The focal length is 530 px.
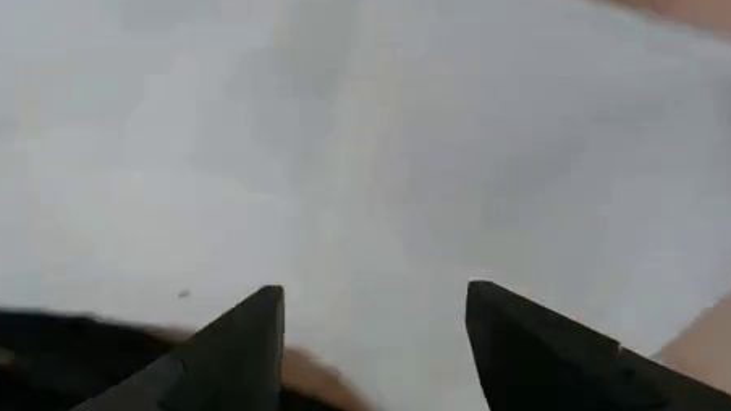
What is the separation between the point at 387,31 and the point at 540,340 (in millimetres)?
93

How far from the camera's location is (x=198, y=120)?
160 mm

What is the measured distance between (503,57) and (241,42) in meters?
0.072

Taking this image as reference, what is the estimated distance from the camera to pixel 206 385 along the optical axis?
0.202ft

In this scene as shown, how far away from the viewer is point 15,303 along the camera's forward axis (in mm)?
209

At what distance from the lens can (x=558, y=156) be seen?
147mm

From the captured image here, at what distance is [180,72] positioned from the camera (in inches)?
6.07

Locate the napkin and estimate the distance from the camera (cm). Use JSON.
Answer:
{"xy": [342, 162], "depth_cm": 15.8}

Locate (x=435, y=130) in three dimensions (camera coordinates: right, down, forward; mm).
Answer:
(19, -21, 149)

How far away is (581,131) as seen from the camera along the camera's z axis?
144mm

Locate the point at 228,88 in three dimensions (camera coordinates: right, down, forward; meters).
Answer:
(-0.041, -0.035, 0.154)

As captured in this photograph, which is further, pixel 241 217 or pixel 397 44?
pixel 241 217

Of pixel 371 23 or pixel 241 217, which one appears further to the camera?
pixel 241 217

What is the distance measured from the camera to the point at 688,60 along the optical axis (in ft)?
0.434

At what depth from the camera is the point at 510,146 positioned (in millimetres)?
148

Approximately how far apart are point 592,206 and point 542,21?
5.3 cm

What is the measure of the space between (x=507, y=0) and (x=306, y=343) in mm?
131

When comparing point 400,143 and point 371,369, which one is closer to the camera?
point 400,143
